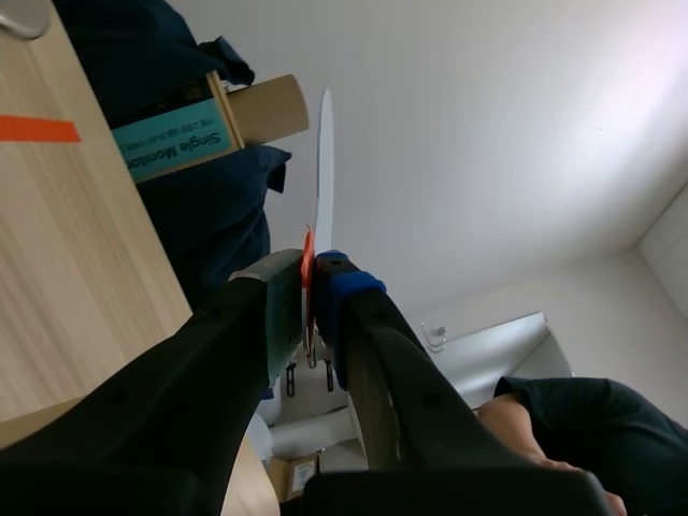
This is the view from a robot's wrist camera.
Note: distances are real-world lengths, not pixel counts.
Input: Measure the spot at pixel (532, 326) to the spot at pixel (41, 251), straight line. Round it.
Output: 2.5 m.
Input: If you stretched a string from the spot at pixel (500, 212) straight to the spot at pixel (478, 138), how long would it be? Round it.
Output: 0.5 m.
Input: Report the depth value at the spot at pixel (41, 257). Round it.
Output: 0.3 m.
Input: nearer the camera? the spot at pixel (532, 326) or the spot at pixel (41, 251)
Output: The spot at pixel (41, 251).
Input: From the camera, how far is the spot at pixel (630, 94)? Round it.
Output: 1.3 m.
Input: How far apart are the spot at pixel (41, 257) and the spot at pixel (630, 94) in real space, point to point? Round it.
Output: 1.6 m.
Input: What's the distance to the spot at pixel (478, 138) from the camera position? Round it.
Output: 1.3 m.
